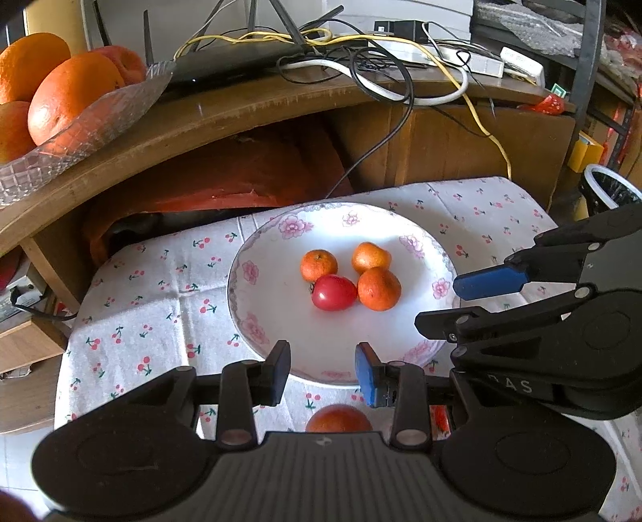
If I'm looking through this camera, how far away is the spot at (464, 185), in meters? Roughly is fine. 0.34
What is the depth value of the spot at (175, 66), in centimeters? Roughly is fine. 19
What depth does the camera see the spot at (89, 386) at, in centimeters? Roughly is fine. 19
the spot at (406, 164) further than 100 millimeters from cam yes
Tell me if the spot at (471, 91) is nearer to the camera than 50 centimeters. yes
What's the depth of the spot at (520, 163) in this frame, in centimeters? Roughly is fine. 39
